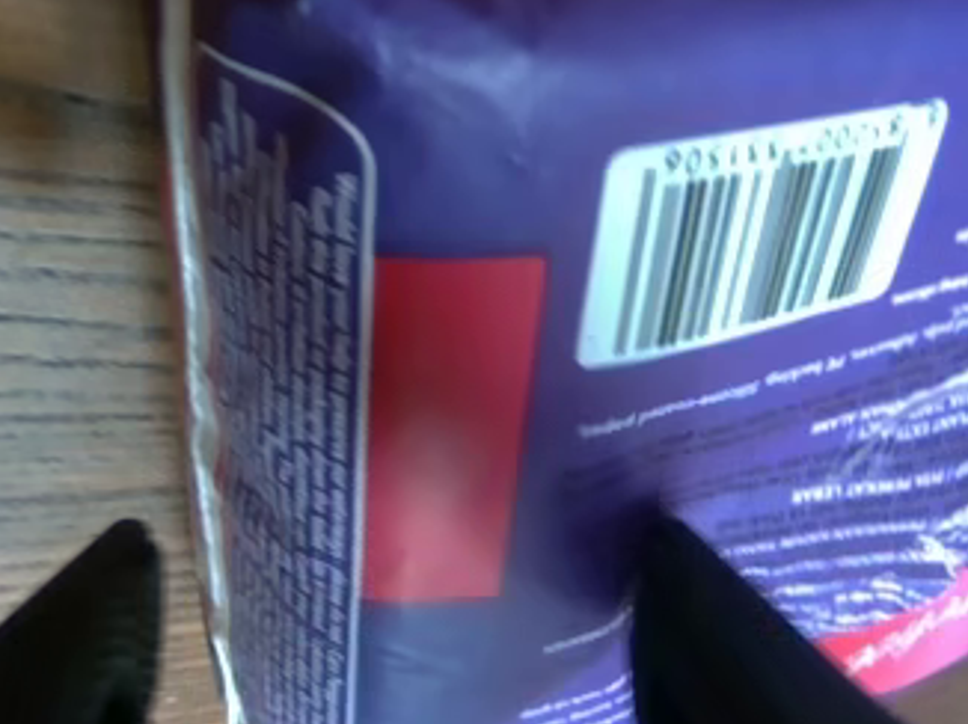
Prompt: With pixel columns counted from the left edge, is the barcode's column minus the centre column negative or positive?
(A) negative (B) positive
Response: B

Prompt: Should a rope on the purple packet located at (734,140) be pulled leftwards to centre it in the frame?
(A) yes (B) no
Response: A

